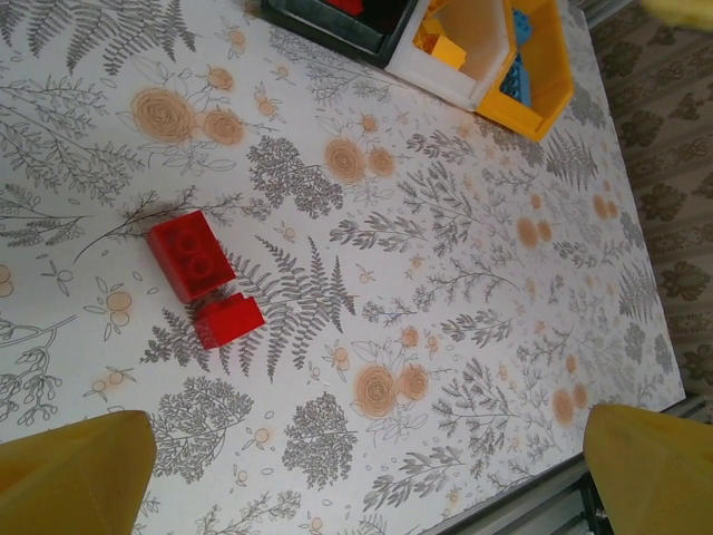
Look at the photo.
- So how far away from us is the point at (501, 203) in this picture? Give it in inches. No need to be exact. Just the number.
= 20
- From this vantage point, how far off is the point at (553, 456)? Give it in inches. No need to be exact. Just the number.
= 18
- Tell me the distance between the camera and the point at (631, 213). Give it in inches. No need to be exact. Just the number.
= 28
- how far apart the point at (501, 203) and the point at (668, 302)
Give it in inches. No need to be exact. Just the number.
= 18
- What's the camera depth reading for the point at (507, 284)? Give it in inches. No need to be exact. Just the number.
= 19
- If I'm looking through this camera, how far away is the point at (169, 101)? Give it in inches. No need to be exact. Just the number.
= 12
- Which one is deeper in the image, the point at (117, 187) or the point at (668, 302)?
= point at (668, 302)
